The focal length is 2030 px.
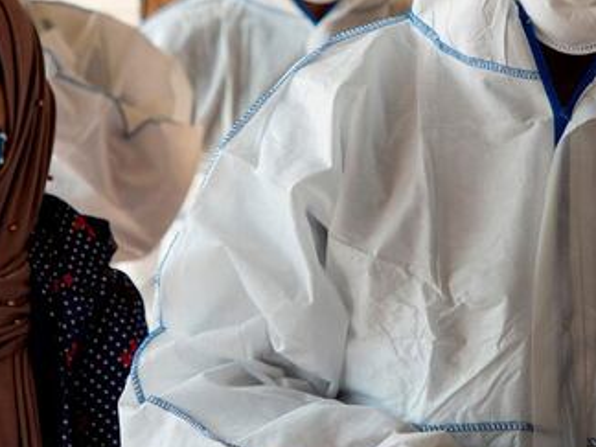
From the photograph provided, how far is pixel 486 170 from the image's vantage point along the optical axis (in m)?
1.89

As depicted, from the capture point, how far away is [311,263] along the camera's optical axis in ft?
6.11

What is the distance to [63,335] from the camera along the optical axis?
7.88 feet

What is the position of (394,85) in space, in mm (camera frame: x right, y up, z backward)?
(91, 131, -1914)

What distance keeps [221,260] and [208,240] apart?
23 millimetres

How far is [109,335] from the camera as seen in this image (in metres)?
2.40

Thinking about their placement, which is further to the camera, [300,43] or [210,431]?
[300,43]

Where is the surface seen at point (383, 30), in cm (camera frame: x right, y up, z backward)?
(8, 19, -195)

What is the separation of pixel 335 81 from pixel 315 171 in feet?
0.31

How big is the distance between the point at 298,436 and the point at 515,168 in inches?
12.7

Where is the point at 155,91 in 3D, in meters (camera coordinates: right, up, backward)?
(-0.27, 0.25, -3.88)

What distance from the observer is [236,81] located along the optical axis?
168 inches

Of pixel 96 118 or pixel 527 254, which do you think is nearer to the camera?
pixel 527 254

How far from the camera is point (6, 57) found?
2472mm

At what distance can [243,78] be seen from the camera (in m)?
4.27

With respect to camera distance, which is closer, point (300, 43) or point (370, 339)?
point (370, 339)

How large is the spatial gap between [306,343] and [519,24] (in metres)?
0.36

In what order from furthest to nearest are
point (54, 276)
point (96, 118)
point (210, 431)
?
point (96, 118)
point (54, 276)
point (210, 431)

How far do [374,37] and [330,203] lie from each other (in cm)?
18

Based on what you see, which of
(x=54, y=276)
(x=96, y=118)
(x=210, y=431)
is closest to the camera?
(x=210, y=431)

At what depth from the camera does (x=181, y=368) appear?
1898mm

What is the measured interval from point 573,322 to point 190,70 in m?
2.52

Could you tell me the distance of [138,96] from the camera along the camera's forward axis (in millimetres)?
3861
